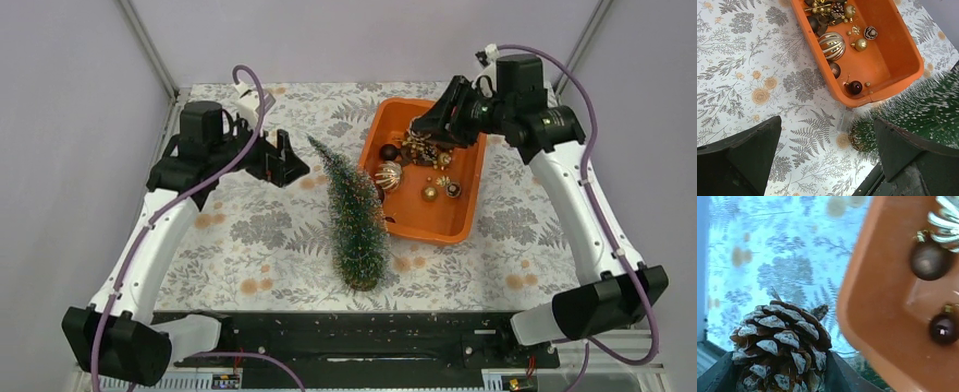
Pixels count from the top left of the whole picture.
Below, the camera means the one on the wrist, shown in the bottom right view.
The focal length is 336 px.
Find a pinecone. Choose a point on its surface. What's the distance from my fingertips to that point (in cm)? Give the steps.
Where the fingertips would meet: at (780, 359), depth ≈ 14.9 cm
Pinecone: at (781, 350), depth ≈ 13.2 cm
Ahead = object depth − fingertip depth = 13.2 − 14.9 = -1.7 cm
Right of the fingertips ≈ 0.1 cm
Down from the fingertips ≈ -0.5 cm
Straight-line distance = √(ahead² + right² + down²) = √((-1.7)² + 0.1² + (-0.5)²) = 1.8 cm
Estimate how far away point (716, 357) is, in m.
0.85
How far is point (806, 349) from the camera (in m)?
0.14
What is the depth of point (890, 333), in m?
0.40
